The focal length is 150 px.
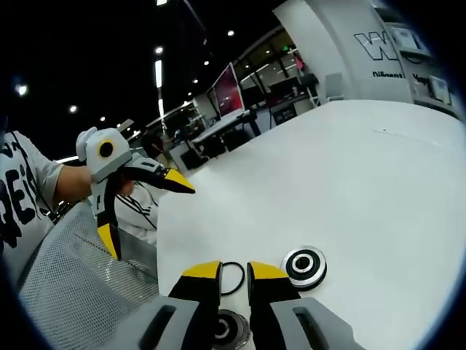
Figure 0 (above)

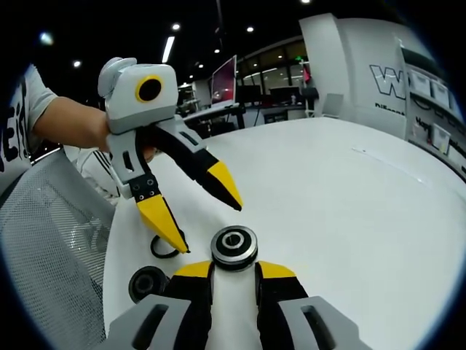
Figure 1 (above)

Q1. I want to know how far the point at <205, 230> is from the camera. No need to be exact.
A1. Approx. 17 centimetres

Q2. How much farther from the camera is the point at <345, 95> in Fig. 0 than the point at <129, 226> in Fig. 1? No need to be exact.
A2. 117 centimetres

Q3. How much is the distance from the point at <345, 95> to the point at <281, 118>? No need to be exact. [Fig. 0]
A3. Approx. 99 centimetres

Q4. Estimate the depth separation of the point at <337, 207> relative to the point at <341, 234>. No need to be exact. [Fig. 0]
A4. Approx. 3 centimetres

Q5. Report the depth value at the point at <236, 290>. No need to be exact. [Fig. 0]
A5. Approx. 13 centimetres

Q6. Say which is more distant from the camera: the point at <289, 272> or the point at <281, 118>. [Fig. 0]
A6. The point at <281, 118>

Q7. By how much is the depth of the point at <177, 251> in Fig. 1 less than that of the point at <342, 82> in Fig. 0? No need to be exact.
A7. 113 centimetres

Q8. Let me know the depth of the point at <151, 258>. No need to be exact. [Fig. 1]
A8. Approx. 14 centimetres

